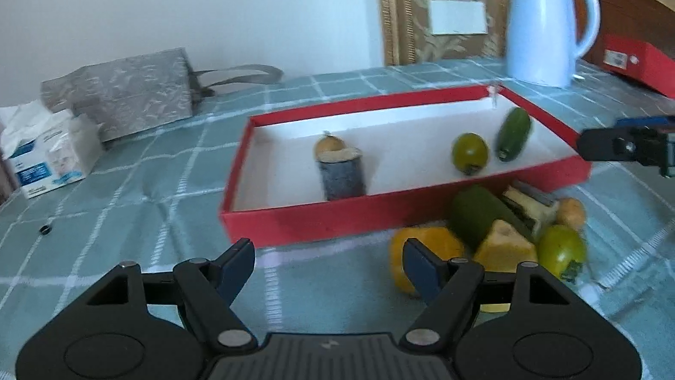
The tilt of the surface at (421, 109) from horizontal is 70 degrees.
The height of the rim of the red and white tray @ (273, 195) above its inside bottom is 1.2 inches.
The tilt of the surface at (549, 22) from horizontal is 82 degrees.
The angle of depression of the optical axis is 34 degrees.
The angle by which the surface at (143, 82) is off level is 82 degrees.
